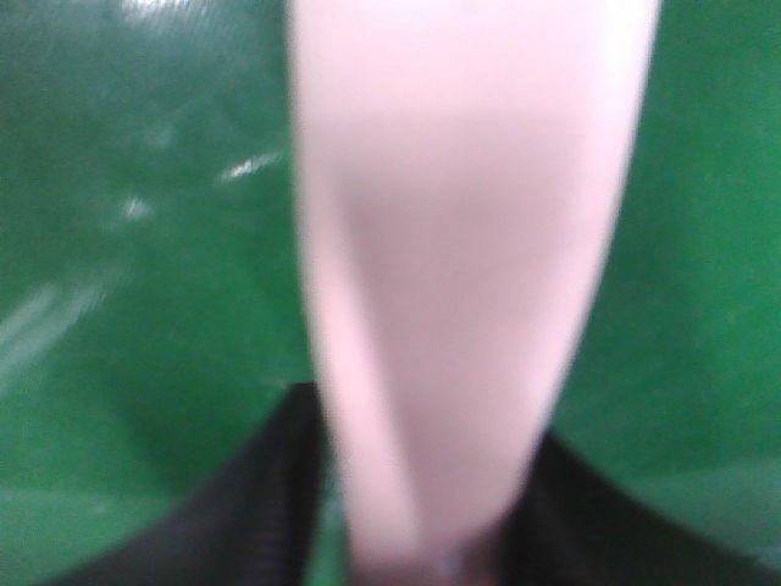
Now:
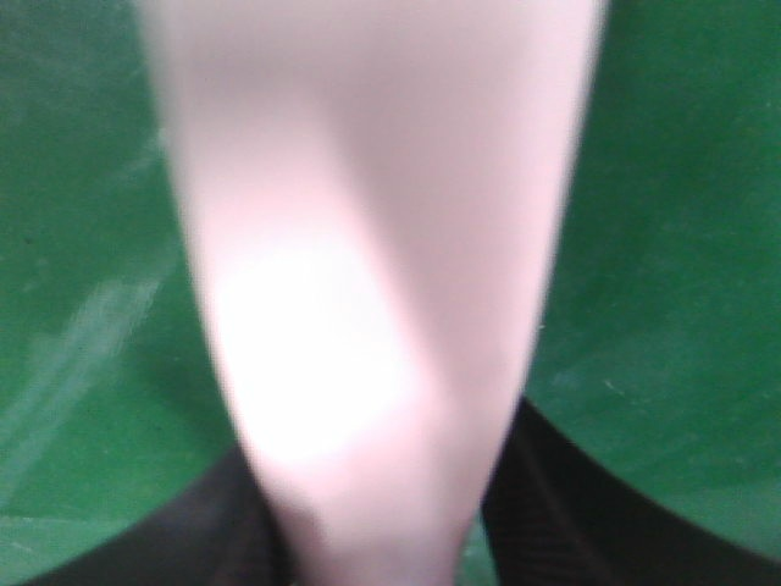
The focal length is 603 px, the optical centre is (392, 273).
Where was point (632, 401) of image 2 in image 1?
[605, 316]
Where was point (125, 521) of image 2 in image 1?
[35, 452]
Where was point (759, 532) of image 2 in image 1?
[728, 484]
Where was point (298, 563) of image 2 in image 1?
on the gripper
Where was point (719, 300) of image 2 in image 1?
[695, 199]
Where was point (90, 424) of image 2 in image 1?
[8, 317]
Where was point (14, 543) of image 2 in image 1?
out of view
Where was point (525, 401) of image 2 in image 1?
on the gripper
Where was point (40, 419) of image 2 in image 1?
out of view
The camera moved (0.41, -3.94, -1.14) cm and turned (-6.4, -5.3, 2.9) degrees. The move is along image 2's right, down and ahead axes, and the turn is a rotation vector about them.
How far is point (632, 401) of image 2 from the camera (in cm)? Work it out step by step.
Same point in image 1: (605, 316)
Lens distortion: small
Without the rotation = (605, 316) rotated by (6.4, 5.3, -2.9) degrees = (670, 236)
Shift in y = 236 - 401 = -165 px
Pixels from centre = 236 - 273 = -37 px
Depth = (focal length * move down - pixels from centre * move ahead) / shift = (603 * (-3.94) - (-37) * (-1.14)) / (-165) = (-2375.82 - 42.18) / (-165) = -2418 / (-165) = 14.7 cm
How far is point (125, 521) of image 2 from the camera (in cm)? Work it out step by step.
Same point in image 1: (35, 452)
Lens distortion: small
Without the rotation = (35, 452) rotated by (6.4, 5.3, -2.9) degrees = (122, 389)
Shift in y = 389 - 521 = -132 px
Pixels from centre = 389 - 273 = 116 px
Depth = (focal length * move down - pixels from centre * move ahead) / shift = (603 * (-3.94) - 116 * (-1.14)) / (-132) = (-2375.82 - (-132.24)) / (-132) = -2243.58 / (-132) = 17.0 cm
